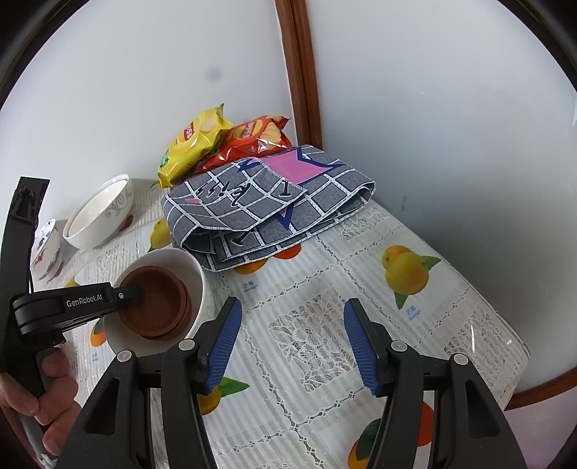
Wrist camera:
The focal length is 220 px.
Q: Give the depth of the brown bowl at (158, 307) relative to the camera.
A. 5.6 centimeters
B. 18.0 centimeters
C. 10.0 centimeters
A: B
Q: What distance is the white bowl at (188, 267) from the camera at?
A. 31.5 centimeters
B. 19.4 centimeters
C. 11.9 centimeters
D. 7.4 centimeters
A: B
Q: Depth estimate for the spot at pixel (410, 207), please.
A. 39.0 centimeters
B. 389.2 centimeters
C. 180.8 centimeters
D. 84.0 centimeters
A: A
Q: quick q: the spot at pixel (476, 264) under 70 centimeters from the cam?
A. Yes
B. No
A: A
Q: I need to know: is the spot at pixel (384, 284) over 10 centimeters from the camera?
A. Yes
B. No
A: A
